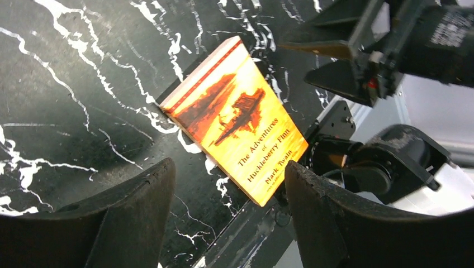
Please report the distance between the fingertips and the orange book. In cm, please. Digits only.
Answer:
11.5
